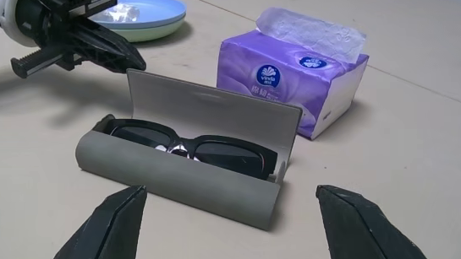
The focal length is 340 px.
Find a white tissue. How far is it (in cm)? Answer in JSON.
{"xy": [334, 40], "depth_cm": 30.6}
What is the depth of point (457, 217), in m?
0.247
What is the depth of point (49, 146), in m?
0.282
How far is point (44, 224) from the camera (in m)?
0.215
